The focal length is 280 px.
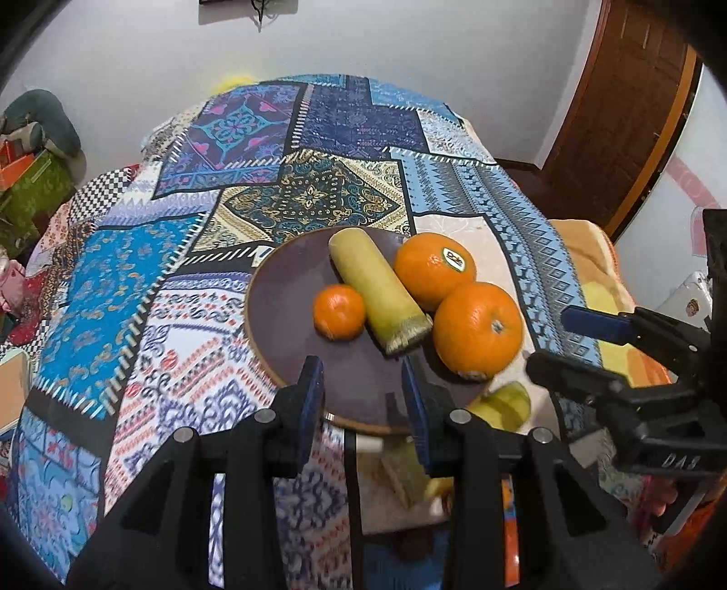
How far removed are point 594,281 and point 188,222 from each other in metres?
0.485

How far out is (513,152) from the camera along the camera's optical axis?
1667mm

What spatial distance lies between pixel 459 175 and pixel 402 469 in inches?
14.86

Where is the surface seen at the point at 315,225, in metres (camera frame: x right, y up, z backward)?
(-0.050, 0.068, -0.273)

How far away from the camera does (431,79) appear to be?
1105 mm

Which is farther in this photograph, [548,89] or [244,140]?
[548,89]

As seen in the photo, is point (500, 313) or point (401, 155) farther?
point (401, 155)

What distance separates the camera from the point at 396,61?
98.6cm

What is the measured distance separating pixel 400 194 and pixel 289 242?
0.530ft

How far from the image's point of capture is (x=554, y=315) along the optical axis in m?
0.230

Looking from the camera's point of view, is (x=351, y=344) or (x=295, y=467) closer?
(x=295, y=467)

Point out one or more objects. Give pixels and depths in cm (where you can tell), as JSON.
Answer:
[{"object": "dark purple plate", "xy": [286, 291], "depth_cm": 20.2}, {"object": "wooden door", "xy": [623, 114]}, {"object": "large orange", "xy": [477, 330], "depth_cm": 15.3}, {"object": "cloth", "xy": [318, 136], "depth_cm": 34.5}, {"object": "small mandarin", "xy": [340, 311], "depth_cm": 17.5}]

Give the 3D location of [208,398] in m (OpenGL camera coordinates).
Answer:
(-0.102, -0.068, -0.152)

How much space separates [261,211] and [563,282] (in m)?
0.327

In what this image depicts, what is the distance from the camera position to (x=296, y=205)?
0.291 metres

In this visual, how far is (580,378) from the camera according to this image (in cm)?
9.0

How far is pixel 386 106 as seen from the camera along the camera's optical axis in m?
0.432

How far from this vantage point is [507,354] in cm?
15.6
